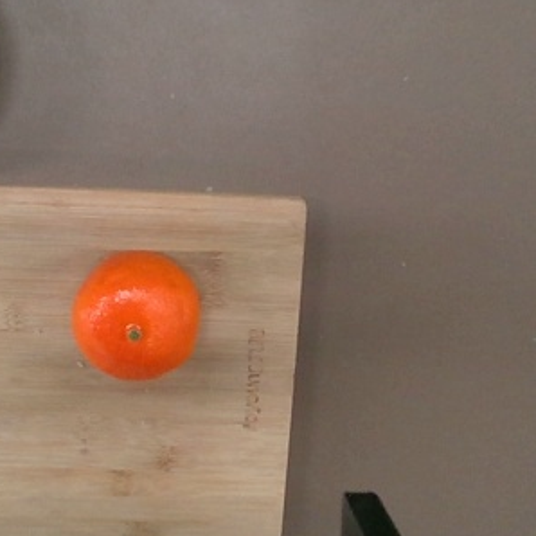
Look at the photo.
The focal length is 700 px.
Where would the orange at pixel <137, 301> land, top or bottom, once the image is given a quarter-turn counterclockwise?
A) top
B) bottom
B) bottom
Which edge of the photo, right or left, is the orange at pixel <137, 301> farther from?
A) right
B) left
A) right
Which side edge of the frame is the wooden cutting board at pixel <62, 452> farthest from: left or right?
A) left
B) right
B) right
